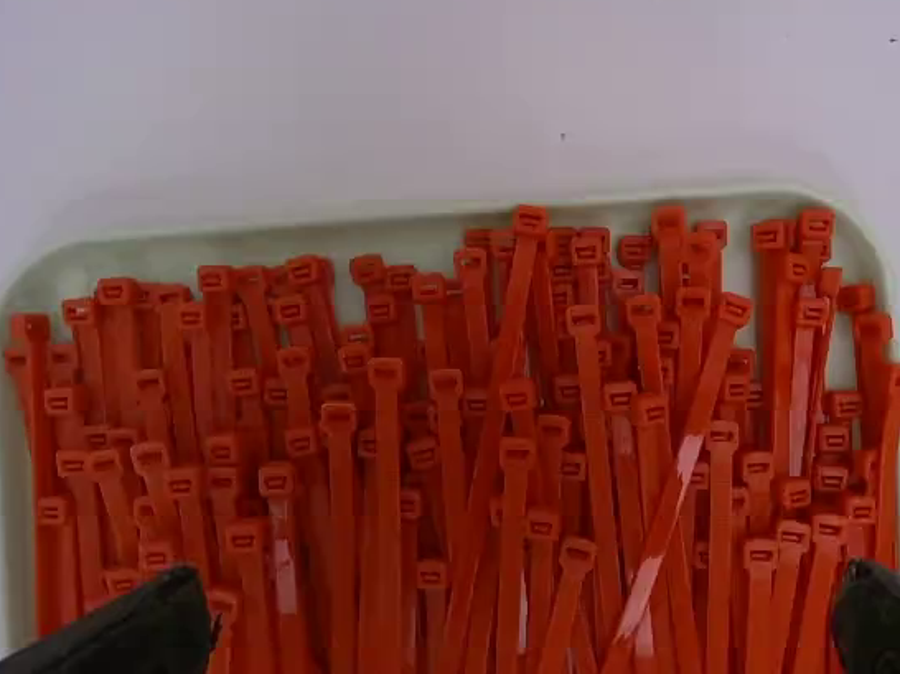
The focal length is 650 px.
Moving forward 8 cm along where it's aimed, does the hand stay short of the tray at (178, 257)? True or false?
True
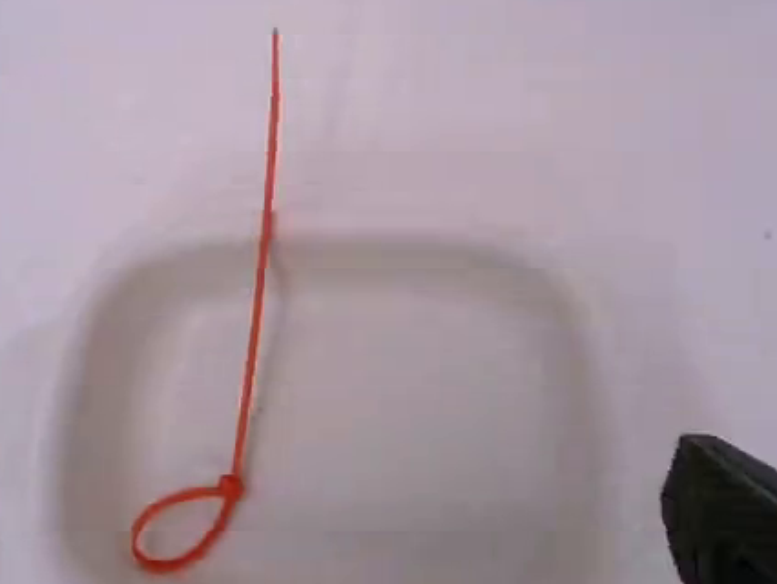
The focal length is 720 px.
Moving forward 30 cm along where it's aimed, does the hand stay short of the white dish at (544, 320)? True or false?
False
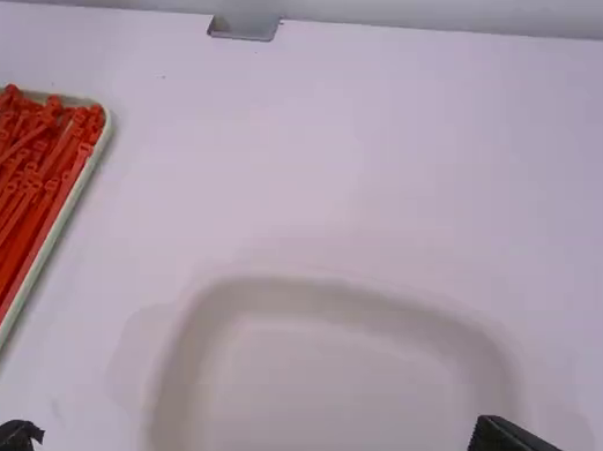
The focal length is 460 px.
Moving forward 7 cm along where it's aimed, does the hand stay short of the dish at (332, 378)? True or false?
True
